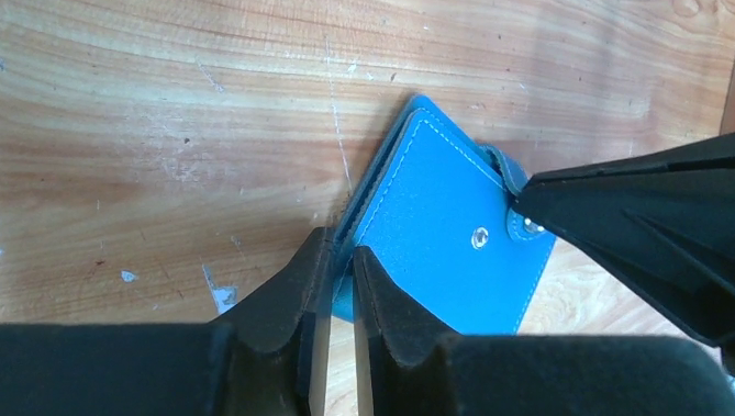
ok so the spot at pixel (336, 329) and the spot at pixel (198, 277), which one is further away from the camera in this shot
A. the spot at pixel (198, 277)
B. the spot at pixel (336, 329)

B.

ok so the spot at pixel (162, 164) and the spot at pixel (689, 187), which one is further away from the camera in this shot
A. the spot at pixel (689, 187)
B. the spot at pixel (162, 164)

A.

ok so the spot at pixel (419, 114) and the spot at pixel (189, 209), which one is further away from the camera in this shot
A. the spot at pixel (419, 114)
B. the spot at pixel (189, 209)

A.

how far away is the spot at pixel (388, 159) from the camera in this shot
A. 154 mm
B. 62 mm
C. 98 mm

A.

